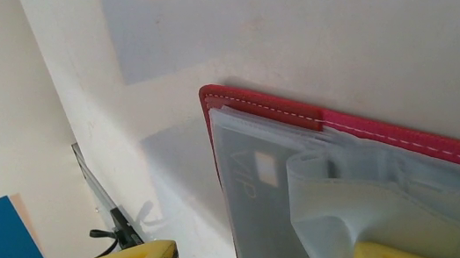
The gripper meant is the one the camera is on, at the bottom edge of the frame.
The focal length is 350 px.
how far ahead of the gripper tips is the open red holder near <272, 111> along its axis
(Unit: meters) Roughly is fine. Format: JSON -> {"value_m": 0.03}
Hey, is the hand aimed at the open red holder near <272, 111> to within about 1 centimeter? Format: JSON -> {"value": false}
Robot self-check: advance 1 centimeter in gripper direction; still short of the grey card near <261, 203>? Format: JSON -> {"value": true}
